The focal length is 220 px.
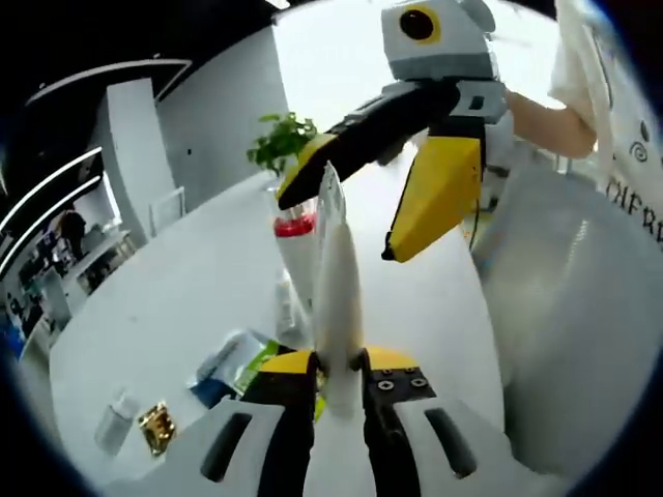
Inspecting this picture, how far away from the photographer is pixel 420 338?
208mm

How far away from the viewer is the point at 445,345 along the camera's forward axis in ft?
0.628

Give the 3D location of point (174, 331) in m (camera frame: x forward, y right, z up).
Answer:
(0.266, -0.262, -0.135)

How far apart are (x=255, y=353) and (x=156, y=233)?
107.5cm

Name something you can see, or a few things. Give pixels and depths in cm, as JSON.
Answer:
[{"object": "tabletop", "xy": [197, 289], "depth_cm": 36.0}]

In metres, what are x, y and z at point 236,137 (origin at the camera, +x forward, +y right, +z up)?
(2.359, -1.283, 1.424)

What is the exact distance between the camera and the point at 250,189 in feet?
3.415

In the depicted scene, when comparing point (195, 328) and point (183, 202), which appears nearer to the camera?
point (195, 328)

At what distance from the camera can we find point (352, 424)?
0.144 metres

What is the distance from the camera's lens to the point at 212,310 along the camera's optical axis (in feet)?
0.993

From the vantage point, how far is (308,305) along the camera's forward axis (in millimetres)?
237

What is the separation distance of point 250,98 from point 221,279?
263.7 cm

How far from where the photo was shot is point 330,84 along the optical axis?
1831 millimetres

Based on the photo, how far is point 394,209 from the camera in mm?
491

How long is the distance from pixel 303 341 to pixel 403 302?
128 millimetres

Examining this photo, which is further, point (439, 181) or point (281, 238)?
point (281, 238)

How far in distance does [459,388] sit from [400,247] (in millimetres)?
178

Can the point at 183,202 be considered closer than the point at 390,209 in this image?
No
